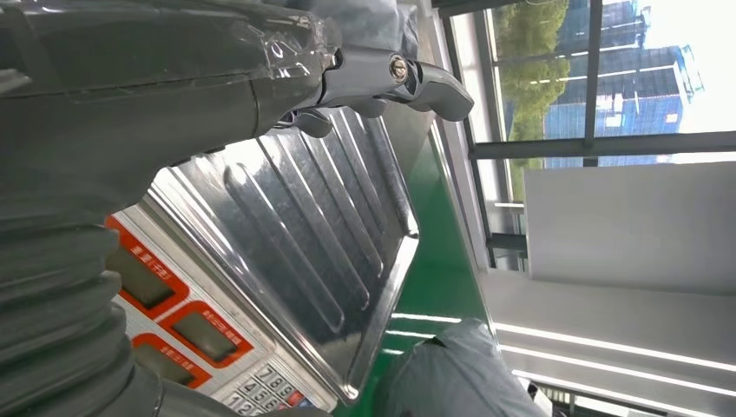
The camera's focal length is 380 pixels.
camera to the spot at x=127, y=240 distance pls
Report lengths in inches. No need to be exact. approx. 8 in
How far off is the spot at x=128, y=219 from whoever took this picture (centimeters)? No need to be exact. approx. 19 cm
